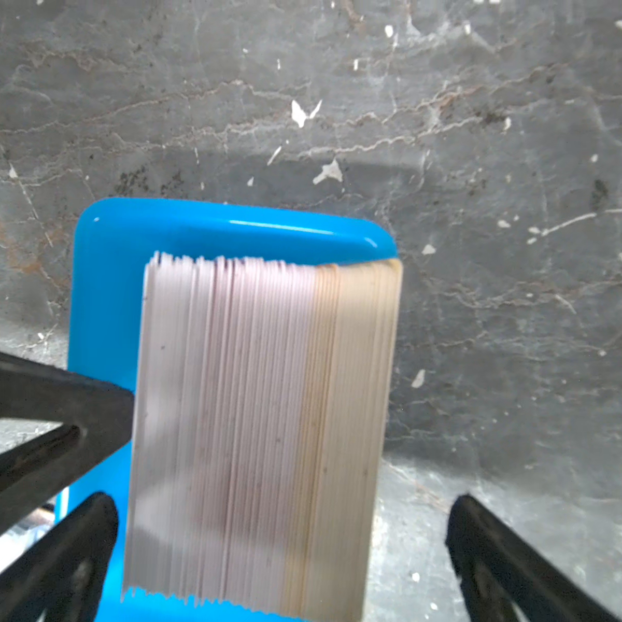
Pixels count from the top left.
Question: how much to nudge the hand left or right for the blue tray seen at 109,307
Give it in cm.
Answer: left by 5.6cm

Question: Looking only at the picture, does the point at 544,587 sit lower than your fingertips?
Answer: yes

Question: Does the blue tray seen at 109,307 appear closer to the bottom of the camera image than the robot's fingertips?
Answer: no

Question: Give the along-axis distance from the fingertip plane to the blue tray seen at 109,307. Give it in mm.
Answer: 34mm

